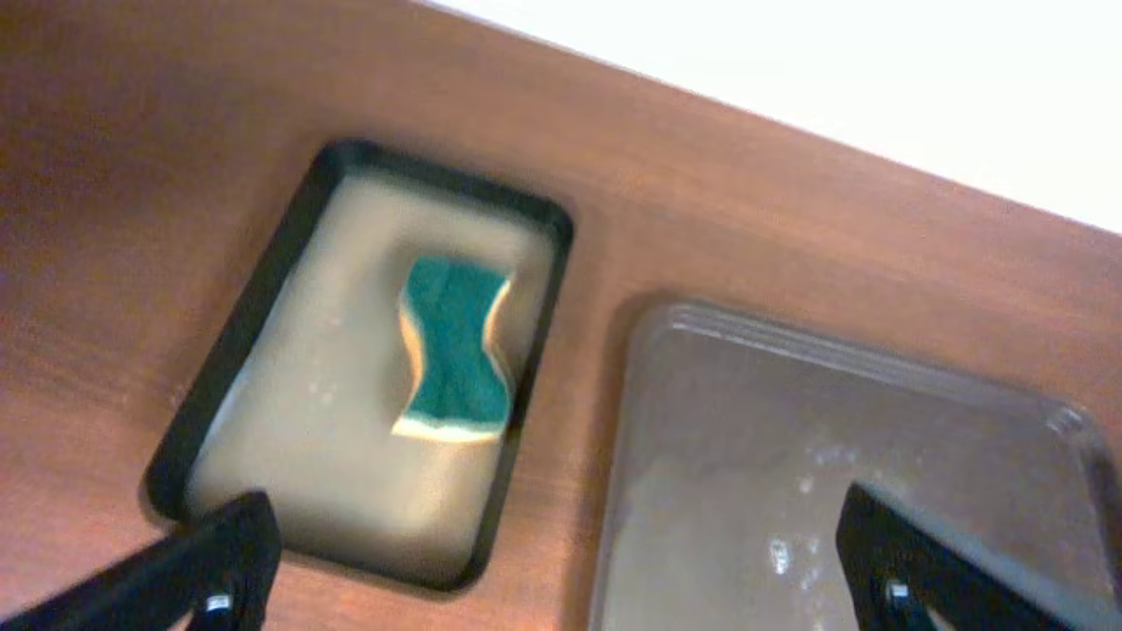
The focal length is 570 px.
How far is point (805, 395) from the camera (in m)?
0.433
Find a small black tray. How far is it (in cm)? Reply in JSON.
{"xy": [546, 218], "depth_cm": 42.9}
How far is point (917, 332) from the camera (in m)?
0.481
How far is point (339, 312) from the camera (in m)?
0.385
